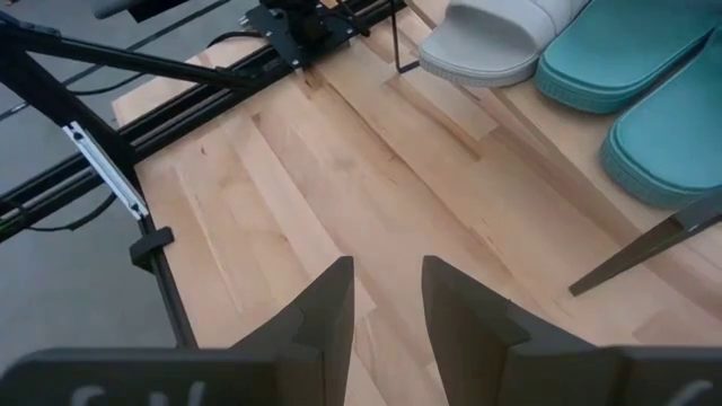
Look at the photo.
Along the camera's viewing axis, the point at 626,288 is 36.2 centimeters out.
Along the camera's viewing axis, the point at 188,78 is 53.4 centimeters out.
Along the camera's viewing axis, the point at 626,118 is 25.1 centimeters out.
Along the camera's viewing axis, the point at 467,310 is 7.2 centimeters out.
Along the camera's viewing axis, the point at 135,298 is 135.0 centimeters out.
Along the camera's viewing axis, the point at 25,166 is 184.7 centimeters out.
